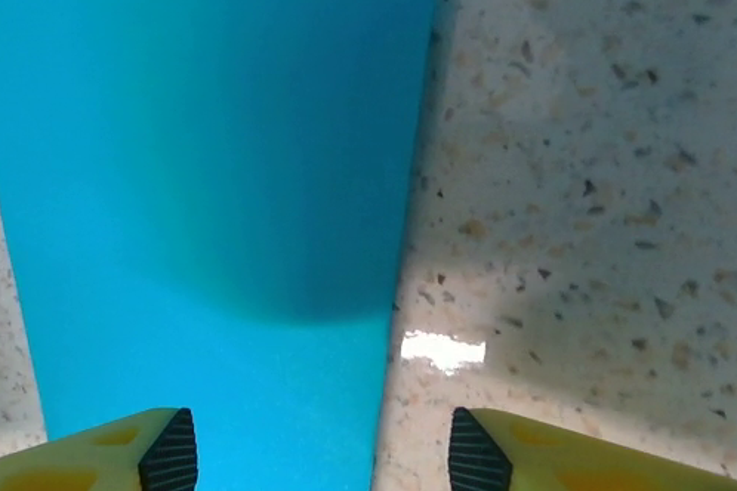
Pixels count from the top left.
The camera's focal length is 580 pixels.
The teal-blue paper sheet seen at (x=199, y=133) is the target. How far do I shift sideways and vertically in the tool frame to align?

left by 2.4cm, then up by 3.8cm

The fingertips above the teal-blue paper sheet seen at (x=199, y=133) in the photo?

no

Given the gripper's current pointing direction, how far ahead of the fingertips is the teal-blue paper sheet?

3.8cm

